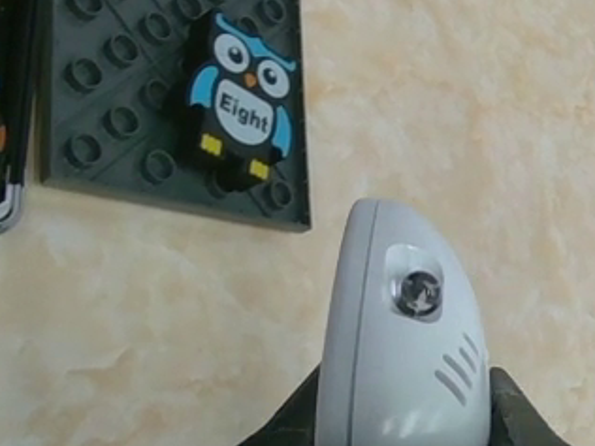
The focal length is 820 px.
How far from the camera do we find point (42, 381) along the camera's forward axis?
0.307 metres

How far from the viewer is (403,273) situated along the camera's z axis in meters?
0.099

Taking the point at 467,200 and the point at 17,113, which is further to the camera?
the point at 467,200

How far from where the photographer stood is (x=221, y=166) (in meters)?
0.363

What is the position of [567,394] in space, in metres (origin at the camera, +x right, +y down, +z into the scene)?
(0.184, 0.116, 0.529)

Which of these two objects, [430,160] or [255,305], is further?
[430,160]

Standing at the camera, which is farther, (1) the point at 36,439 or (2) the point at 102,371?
(2) the point at 102,371

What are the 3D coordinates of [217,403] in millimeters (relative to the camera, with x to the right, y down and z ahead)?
(-33, 78, 352)

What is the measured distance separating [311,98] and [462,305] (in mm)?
349

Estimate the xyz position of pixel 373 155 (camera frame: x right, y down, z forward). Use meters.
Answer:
(0.044, -0.038, 0.460)

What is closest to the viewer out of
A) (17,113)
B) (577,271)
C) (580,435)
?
(17,113)

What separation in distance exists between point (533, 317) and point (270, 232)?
0.720 ft

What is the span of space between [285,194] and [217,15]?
86mm

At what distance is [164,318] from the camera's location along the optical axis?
0.345 meters

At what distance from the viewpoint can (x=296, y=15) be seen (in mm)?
429

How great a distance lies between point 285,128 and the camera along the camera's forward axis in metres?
0.377

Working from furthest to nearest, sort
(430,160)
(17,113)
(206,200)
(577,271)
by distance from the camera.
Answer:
(577,271), (430,160), (206,200), (17,113)

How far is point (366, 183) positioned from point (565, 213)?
0.691 feet

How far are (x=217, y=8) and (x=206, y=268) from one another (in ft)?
0.371

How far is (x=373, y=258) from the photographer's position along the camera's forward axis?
0.327 ft

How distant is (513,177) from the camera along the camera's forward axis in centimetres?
54.8

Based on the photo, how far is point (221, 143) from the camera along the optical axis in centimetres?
35.0

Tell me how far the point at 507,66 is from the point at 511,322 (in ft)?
0.632
